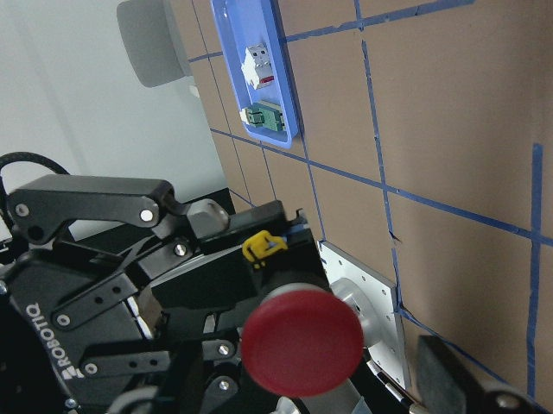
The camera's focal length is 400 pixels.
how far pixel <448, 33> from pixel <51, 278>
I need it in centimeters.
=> I get 42.5 cm.
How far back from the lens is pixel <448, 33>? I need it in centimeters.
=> Somewhere near 41.8 cm.
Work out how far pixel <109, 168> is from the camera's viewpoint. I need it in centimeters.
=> About 209.3 cm.
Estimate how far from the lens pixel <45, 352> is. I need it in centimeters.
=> It's about 18.3 cm away.
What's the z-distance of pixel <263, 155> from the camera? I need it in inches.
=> 41.7 in, roughly.
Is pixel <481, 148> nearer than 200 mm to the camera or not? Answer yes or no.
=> No
